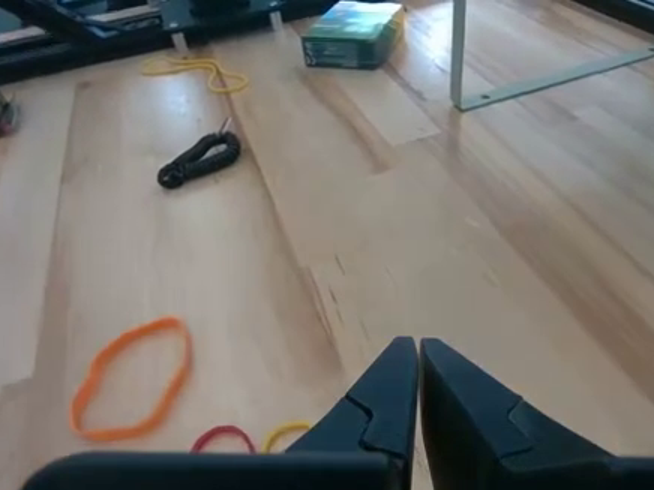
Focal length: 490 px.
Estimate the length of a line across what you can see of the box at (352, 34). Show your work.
Physical size ≈ 9.5 cm
Edges: (305, 33), (401, 37)
Apparent size = √((401 - 305)² + (37 - 33)²) = 96 px
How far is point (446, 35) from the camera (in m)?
0.496
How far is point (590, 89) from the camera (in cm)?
39.0
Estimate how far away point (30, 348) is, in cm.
24.7
